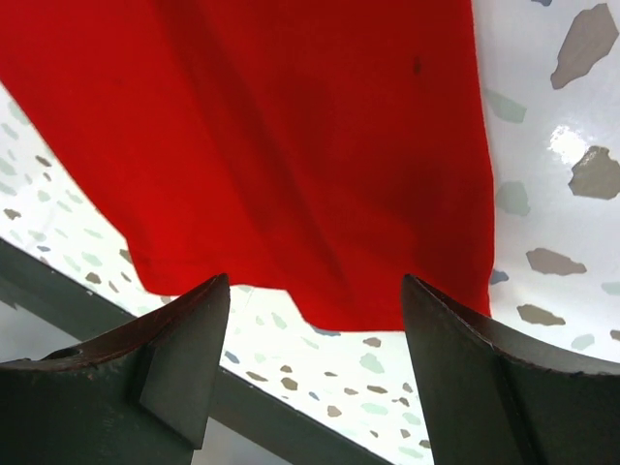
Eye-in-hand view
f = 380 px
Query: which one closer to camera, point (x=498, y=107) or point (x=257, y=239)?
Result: point (x=498, y=107)
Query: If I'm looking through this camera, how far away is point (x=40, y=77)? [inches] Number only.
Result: 7.0
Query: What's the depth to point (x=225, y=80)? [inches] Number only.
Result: 5.6
